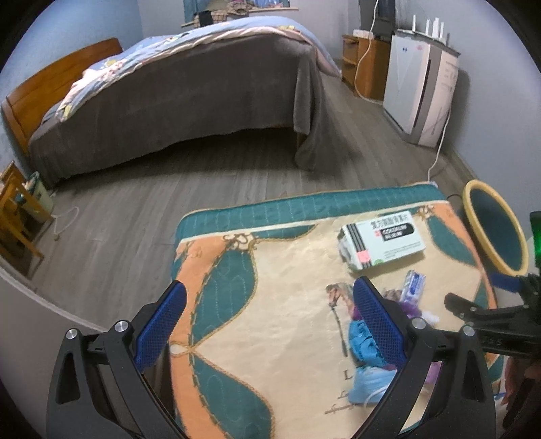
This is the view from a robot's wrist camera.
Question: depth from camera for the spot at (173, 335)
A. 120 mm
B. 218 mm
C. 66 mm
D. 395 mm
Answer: B

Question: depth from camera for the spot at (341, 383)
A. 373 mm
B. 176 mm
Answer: B

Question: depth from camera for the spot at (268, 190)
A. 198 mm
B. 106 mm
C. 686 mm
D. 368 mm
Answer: C

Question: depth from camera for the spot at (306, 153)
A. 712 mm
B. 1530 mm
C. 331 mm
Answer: A

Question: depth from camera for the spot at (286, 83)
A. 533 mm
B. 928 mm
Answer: A

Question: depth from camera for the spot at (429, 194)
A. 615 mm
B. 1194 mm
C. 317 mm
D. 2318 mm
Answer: C

